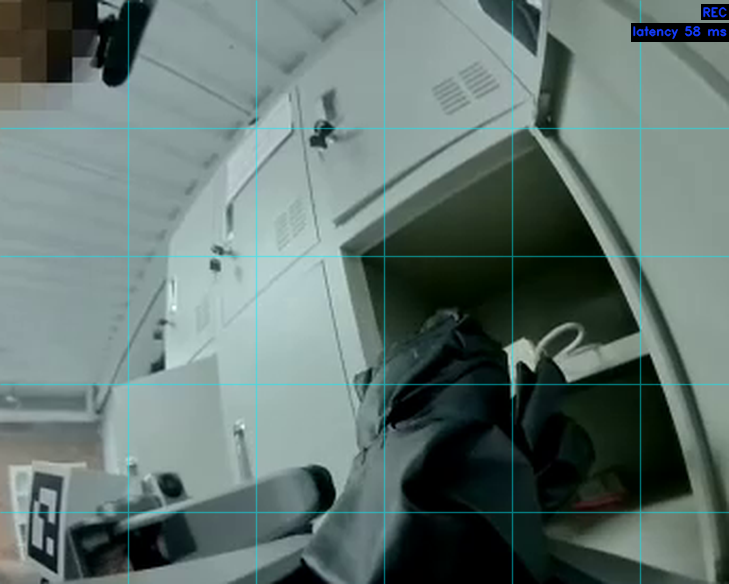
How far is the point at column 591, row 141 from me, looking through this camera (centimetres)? 20.8
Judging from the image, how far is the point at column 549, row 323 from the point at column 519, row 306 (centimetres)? 7.3
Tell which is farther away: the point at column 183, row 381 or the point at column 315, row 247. point at column 183, row 381
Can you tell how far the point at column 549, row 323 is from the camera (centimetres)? 57.3
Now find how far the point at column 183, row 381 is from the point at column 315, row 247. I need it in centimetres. 34.9
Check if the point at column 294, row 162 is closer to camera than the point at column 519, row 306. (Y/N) Y
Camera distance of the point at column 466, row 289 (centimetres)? 61.6
